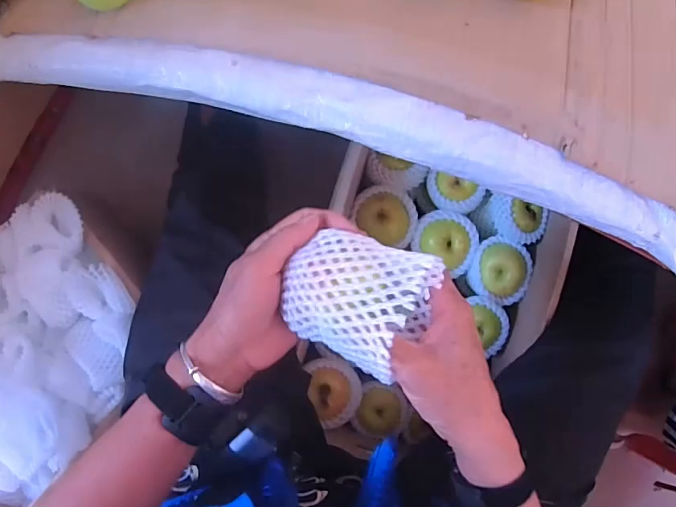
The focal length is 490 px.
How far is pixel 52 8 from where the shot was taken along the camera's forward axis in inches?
15.03

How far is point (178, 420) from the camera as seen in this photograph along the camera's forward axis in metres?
0.289

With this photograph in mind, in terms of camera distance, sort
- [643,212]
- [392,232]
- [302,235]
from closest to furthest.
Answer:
[302,235] < [643,212] < [392,232]

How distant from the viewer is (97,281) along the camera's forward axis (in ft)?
1.637

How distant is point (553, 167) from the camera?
1.199 ft

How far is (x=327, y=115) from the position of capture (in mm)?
376

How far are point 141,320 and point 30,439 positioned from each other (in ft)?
0.653

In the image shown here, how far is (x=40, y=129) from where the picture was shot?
782 millimetres

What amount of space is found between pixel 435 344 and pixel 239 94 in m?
0.241

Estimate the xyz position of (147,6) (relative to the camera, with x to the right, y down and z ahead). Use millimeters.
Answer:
(-161, -226, 378)

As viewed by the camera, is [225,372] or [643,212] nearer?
[225,372]

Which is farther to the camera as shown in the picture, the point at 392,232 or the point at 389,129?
the point at 392,232

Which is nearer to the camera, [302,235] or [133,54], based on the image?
[302,235]

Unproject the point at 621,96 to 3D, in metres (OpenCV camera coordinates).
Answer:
(0.250, -0.143, 0.367)

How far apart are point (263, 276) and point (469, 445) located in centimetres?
16.5

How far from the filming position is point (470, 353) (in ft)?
0.941

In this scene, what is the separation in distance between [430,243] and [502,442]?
35.9cm

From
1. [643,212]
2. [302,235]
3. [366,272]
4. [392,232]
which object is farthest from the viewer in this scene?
[392,232]

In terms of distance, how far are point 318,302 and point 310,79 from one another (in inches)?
7.24

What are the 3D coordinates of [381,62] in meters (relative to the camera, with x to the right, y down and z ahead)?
(0.036, -0.149, 0.365)

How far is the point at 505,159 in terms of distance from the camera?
1.215 ft

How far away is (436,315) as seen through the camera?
0.298 metres

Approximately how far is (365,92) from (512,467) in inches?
11.29
